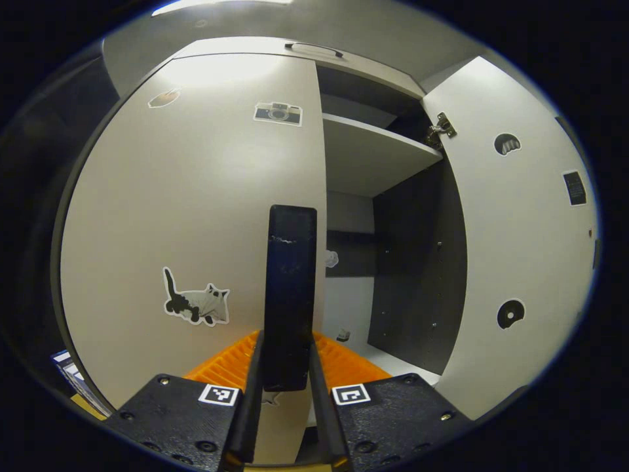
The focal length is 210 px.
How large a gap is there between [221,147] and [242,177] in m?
0.040

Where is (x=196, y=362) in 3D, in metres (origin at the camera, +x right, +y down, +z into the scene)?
(-0.087, 0.112, 0.114)

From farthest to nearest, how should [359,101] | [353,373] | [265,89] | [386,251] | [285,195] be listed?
[386,251]
[359,101]
[265,89]
[285,195]
[353,373]

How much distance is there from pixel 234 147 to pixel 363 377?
20.4 centimetres

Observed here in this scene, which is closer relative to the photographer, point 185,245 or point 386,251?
point 185,245

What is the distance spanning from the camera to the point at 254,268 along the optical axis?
0.144 metres

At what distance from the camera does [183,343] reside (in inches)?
4.53

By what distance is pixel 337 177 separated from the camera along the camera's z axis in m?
0.436

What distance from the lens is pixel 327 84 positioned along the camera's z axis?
0.984 feet

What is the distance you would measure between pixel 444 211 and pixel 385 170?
0.150 metres

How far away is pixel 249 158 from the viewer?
159 millimetres

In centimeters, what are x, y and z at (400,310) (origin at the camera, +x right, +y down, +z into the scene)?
(19.3, 18.2, 40.8)

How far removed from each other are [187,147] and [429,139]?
391 millimetres

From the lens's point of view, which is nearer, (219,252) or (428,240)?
(219,252)

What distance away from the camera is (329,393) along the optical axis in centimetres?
6.1

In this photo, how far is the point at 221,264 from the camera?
137 mm

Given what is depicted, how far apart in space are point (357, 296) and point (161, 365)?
1.565ft

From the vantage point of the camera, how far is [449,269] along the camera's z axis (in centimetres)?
28.9

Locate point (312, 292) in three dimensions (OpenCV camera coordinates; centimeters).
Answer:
(-0.1, 3.7, 11.9)

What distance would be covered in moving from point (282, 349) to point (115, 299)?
0.452 ft

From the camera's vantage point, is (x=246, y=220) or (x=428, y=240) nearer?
(x=246, y=220)

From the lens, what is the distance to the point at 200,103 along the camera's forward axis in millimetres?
155

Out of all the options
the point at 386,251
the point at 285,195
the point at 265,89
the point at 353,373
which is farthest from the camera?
the point at 386,251
